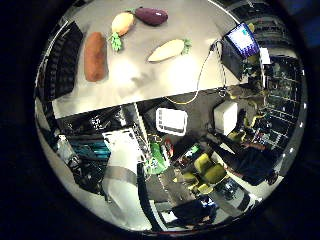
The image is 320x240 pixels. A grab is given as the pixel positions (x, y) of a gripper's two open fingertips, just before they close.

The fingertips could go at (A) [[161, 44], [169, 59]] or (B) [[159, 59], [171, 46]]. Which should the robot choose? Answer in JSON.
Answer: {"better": "A", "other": "too_narrow"}

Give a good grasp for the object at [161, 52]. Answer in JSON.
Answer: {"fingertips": [[161, 43], [172, 59]]}

